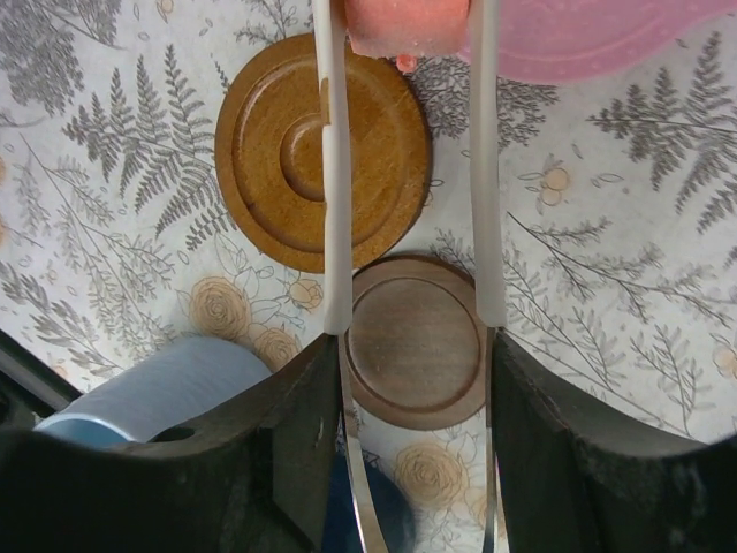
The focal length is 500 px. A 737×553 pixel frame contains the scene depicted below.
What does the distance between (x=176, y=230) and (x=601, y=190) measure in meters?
0.222

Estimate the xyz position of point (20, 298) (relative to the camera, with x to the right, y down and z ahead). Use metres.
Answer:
(-0.224, 0.015, 0.344)

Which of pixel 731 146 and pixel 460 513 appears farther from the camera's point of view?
pixel 460 513

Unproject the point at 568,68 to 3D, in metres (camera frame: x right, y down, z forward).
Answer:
(0.083, -0.086, 0.199)

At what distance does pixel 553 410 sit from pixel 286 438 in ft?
0.153

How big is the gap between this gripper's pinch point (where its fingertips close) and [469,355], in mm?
93

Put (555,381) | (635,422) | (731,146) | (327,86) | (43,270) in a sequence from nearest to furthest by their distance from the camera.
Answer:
(635,422)
(555,381)
(327,86)
(731,146)
(43,270)

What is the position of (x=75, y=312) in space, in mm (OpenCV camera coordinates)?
(-182, 23, 329)

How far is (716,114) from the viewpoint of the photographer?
0.182 m

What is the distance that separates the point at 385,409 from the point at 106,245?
0.626 ft

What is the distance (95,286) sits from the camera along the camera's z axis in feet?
1.044

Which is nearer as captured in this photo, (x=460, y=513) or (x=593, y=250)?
(x=593, y=250)

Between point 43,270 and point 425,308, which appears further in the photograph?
point 43,270

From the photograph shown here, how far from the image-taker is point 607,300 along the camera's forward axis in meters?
0.211

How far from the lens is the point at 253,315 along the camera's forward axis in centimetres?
28.0

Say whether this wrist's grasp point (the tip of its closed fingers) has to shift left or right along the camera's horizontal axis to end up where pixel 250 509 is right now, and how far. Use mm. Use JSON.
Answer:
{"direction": "left", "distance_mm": 30}

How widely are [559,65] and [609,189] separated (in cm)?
5.6

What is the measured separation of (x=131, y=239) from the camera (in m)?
0.300

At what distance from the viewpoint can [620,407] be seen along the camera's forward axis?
0.713ft

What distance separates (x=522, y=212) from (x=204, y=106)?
0.170 m

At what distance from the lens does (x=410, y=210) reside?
22.4cm

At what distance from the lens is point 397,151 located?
0.731 ft

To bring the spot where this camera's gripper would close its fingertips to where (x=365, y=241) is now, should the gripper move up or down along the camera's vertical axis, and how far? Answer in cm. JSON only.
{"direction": "up", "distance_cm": 3.6}

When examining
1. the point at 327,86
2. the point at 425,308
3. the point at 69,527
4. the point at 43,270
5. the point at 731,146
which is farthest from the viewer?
the point at 43,270

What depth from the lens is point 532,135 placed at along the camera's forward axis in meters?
0.209

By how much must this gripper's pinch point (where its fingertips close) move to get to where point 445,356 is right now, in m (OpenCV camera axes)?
(0.023, 0.019, 0.089)

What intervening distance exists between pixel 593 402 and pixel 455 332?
14.4 cm
